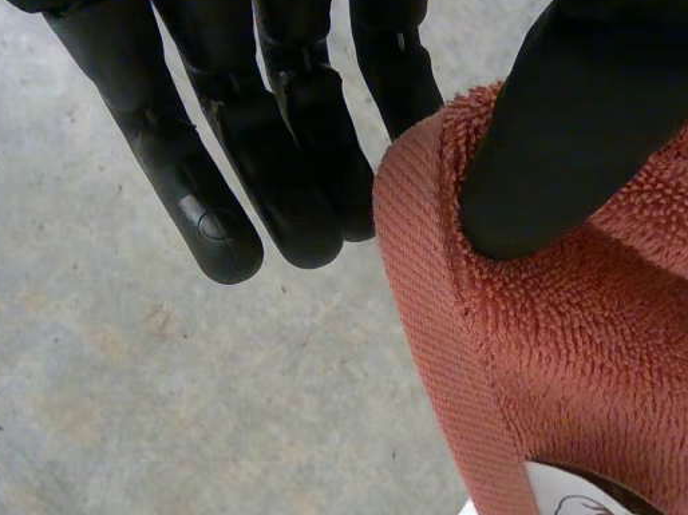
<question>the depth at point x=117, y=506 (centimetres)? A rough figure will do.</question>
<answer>I'd estimate 57 cm.</answer>
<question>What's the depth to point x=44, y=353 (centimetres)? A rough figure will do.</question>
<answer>Approximately 60 cm.</answer>
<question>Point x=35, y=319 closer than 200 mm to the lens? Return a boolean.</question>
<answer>False</answer>
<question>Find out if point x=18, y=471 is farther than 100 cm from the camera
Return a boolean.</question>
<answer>False</answer>
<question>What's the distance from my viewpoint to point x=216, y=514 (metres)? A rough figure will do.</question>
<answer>It's about 0.58 m away.</answer>
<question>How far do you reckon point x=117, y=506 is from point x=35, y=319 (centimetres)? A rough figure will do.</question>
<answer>That's roughly 23 cm.</answer>
